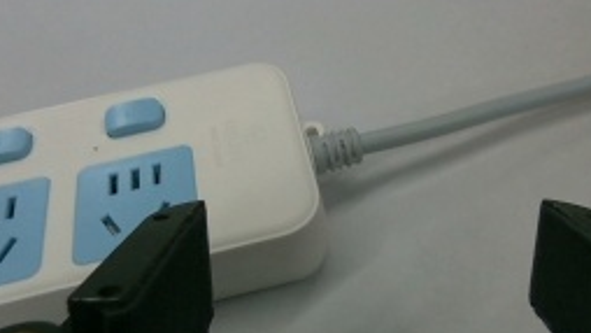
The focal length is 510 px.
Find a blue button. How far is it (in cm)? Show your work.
Pixel: (136, 117)
Endpoints: (104, 124), (163, 110)
Size in the image = sqrt((163 - 104)**2 + (124 - 110)**2) = 61 px
Real size ~ 1.8 cm
Distance from the camera = focal length * real size / size in the image = 510 * 1.8 / 61 = 15.0 cm
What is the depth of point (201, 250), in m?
0.09
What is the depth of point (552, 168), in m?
0.18
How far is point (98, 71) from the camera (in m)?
0.22
